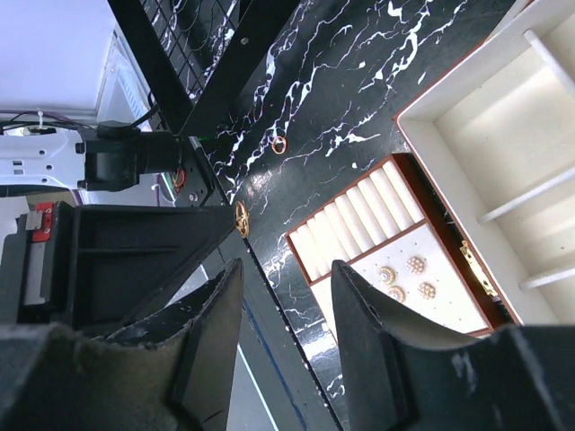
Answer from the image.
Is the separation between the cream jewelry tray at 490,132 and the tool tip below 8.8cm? No
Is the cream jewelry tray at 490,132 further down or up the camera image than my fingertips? Up
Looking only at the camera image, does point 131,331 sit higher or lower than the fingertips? Lower
